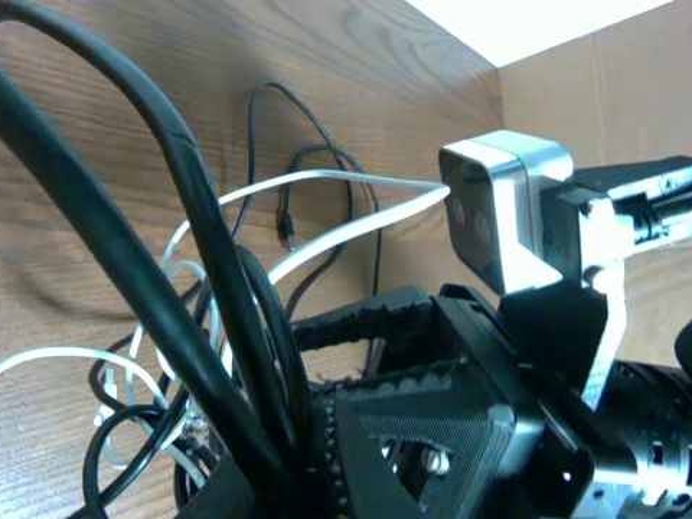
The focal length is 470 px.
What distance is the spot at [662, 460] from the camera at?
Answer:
15.5 cm
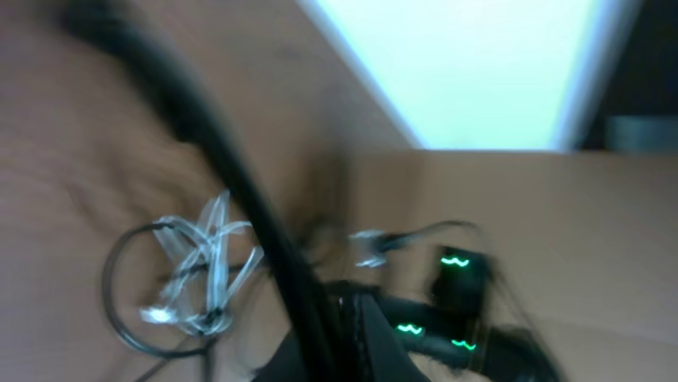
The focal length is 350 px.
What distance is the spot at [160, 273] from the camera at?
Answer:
31.7 cm
